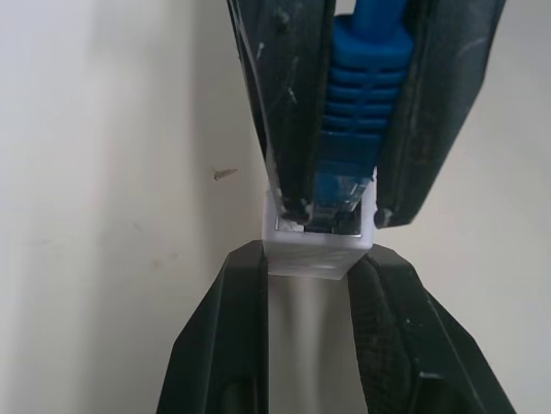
the spot at pixel [380, 152] → the white coupler at [315, 246] length (centimetres) ... 2.9
measured depth of the white coupler at [315, 246] (centimetres) ... 8.3
depth to the spot at pixel [159, 167] (centimetres) ... 12.2
the spot at pixel [66, 273]/the spot at pixel [440, 324] closer to camera ... spot at pixel [440, 324]
distance between the spot at pixel [440, 324] and the spot at pixel [159, 167] (centimetres) ... 8.9
